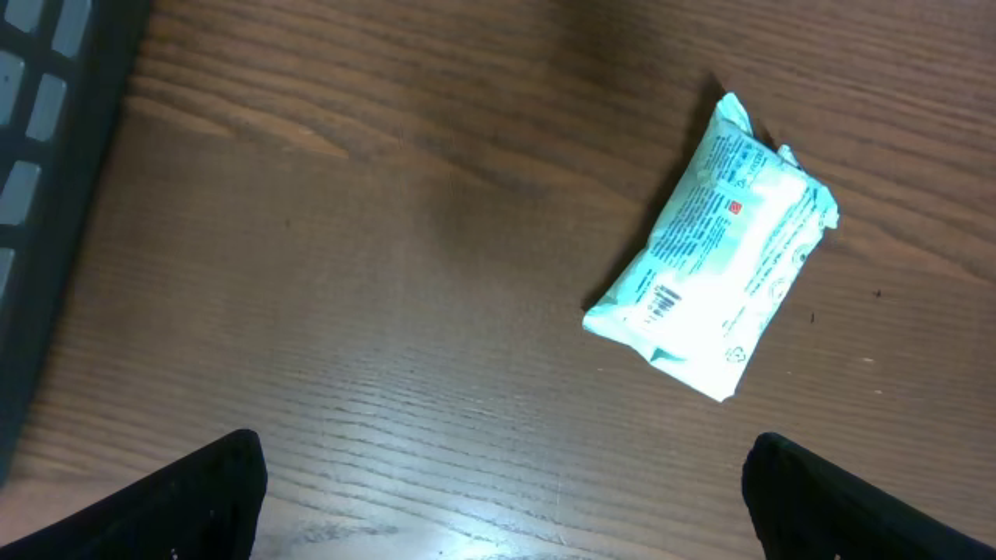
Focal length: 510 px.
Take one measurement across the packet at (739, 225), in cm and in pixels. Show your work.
Physical size ≈ 13.4 cm
Edge pixels: (652, 365), (789, 147)
Size in pixels = √((789 - 652)² + (365 - 147)²) = 257 px
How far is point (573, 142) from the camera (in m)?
0.265
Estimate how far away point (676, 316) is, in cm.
24.2
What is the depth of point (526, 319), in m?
0.263
